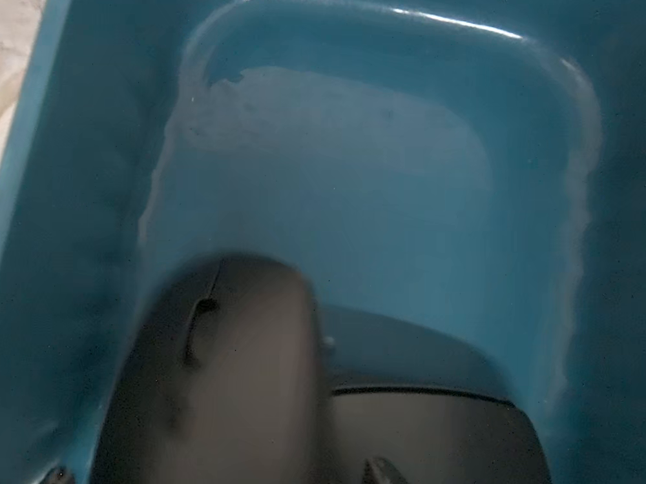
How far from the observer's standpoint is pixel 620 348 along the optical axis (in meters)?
0.138

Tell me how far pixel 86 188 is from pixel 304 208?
6.9 cm

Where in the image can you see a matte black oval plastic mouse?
[223,390]

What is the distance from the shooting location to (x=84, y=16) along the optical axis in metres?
0.088

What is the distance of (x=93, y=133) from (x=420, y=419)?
0.109 m

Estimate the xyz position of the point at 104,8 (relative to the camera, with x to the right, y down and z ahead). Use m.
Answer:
(-0.052, -0.053, 0.095)

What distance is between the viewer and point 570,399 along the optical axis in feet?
0.482

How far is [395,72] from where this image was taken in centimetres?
15.4

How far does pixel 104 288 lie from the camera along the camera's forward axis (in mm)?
124

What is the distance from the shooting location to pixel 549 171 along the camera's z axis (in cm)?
15.9

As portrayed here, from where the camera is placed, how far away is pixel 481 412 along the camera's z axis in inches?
5.04

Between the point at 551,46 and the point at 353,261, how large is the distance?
0.278ft

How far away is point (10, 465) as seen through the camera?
0.090 m

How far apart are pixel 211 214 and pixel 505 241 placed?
0.093 meters

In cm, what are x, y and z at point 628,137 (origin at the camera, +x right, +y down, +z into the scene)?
(8.1, -2.7, 14.8)
